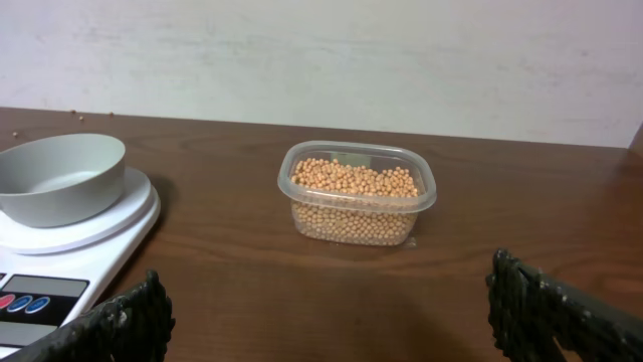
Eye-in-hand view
Operator: Is the surface at <604, 285> more than 20 inches from where the picture was taken?
Robot: no
Operator: Tell me the distance from the camera to the surface at <123, 327>.
Robot: 3.0 inches
Operator: Let me check the distance from the surface at <604, 285> to the surface at <89, 162>.
Robot: 21.9 inches
Operator: Determine whether the surface at <385, 171> or the surface at <413, 96> is closer to the camera.
Robot: the surface at <385, 171>
Operator: Is the distance from the camera to the surface at <89, 162> smaller than the distance from the camera to the surface at <510, 115>?
Robot: yes
Operator: From the camera, how far is the surface at <230, 140>?
Robot: 21.9 inches
Operator: Straight-line distance, the surface at <510, 115> to the surface at <385, 171>?
Robot: 13.5 inches
